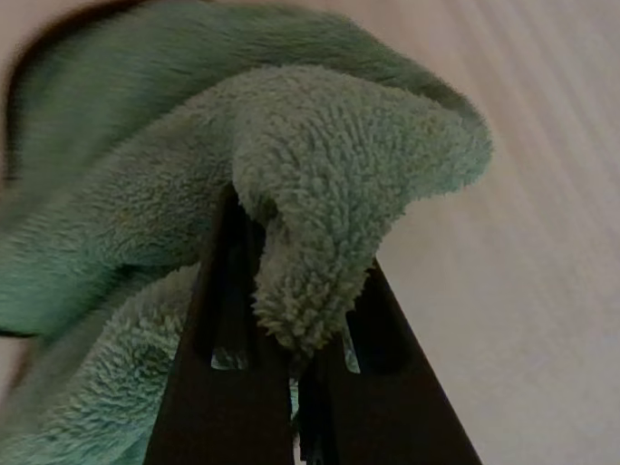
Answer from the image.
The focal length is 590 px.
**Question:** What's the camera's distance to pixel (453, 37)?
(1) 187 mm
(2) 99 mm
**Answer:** 1

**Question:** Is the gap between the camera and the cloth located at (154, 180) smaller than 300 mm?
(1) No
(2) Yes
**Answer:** 2

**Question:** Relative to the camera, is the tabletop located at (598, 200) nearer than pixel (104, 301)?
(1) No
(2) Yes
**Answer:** 1

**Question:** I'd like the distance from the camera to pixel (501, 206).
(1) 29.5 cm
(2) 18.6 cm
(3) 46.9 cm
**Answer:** 2

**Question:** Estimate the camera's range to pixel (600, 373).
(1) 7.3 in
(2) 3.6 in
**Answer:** 1

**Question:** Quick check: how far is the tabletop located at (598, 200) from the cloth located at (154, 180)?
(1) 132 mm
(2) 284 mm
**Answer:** 1

